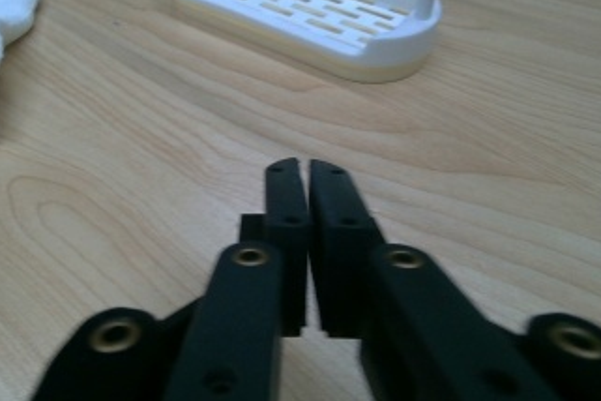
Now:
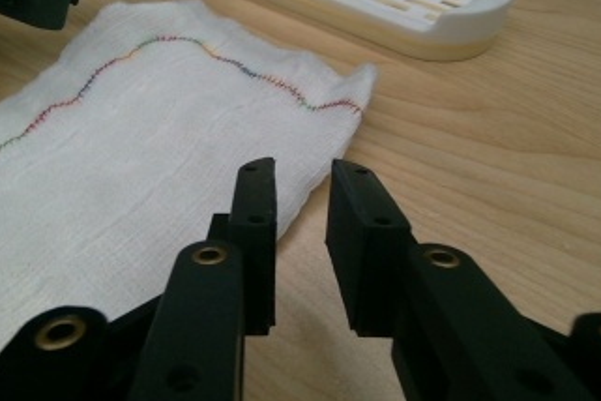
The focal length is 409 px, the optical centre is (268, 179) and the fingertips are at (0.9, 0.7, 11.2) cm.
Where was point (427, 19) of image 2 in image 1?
[360, 42]
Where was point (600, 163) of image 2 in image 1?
[518, 181]
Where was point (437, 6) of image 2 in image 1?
[370, 28]
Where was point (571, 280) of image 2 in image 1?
[485, 299]
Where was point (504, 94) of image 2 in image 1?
[433, 114]
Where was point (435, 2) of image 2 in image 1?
[368, 24]
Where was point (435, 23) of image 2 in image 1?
[366, 47]
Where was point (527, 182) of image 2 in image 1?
[449, 203]
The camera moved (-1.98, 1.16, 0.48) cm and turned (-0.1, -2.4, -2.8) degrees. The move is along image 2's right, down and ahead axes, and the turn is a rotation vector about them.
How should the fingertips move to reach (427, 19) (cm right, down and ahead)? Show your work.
In image 1: (360, 42)
Lens distortion: small
With the camera's turn undone = (360, 42) rotated by (0.1, 2.4, 2.8) degrees = (385, 45)
Disparity in x = 385 - 427 = -42 px
Pixels from centre = 385 - 268 = 117 px
Depth = (focal length * move right - pixels from centre * move ahead) / disparity = (409 * (-1.98) - 117 * 0.48) / (-42) = (-809.82 - 56.16) / (-42) = -865.98 / (-42) = 20.6 cm
Right of the camera = (x - centre x) * depth / focal length = (427 - 268) * 20.6 / 409 = 8.0 cm
Down from the camera = (y - centre y) * depth / focal length = (19 - 179) * 20.6 / 409 = -8.1 cm
From the fingertips = (right, down, depth) - fingertips = (8.0, -8.1, 20.6) - (0.9, 0.7, 11.2) = (7.1, -8.8, 9.4) cm
Would closing now pinch that exact spot? no
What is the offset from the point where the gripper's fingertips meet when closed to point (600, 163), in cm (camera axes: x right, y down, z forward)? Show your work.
In image 1: (518, 181)
Lens distortion: small
With the camera's turn undone = (518, 181) rotated by (0.1, 2.4, 2.8) degrees = (542, 193)
Disparity in x = 542 - 600 = -58 px
Pixels from centre = 542 - 268 = 274 px
Depth = (focal length * move right - pixels from centre * move ahead) / disparity = (409 * (-1.98) - 274 * 0.48) / (-58) = (-809.82 - 131.52) / (-58) = -941.34 / (-58) = 16.2 cm
Right of the camera ≈ 13.3 cm
Down from the camera ≈ -0.6 cm
From the fingertips = (right, down, depth) - fingertips = (13.3, -0.6, 16.2) - (0.9, 0.7, 11.2) = (12.4, -1.3, 5.0) cm
Would closing now pinch that exact spot? no
